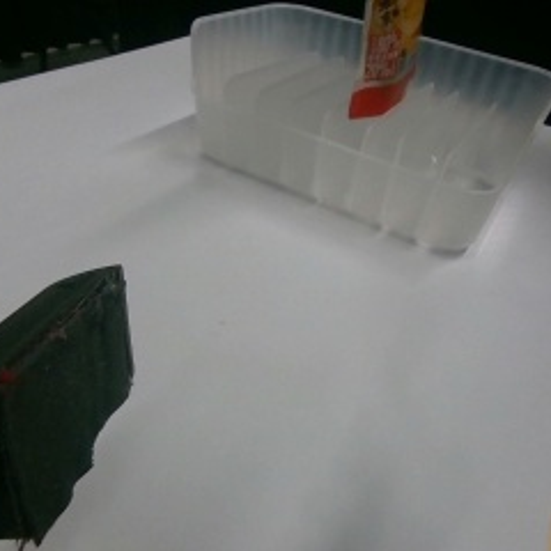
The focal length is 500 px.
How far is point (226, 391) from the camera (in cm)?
21.7
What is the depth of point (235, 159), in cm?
35.8
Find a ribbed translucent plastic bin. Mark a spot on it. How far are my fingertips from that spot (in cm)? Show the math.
Where the fingertips would meet: pixel (347, 309), depth: about 11.4 cm
Ribbed translucent plastic bin: pixel (412, 166), depth: about 29.5 cm
Forward = object depth - fingertip depth = 29.5 - 11.4 = 18.1 cm
Right of the fingertips: about 5.3 cm
Down from the fingertips: about -7.2 cm
Straight-line distance = sqrt(forward^2 + right^2 + down^2) = sqrt(18.1^2 + 5.3^2 + (-7.2)^2) = 20.2 cm
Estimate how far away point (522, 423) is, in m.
0.22
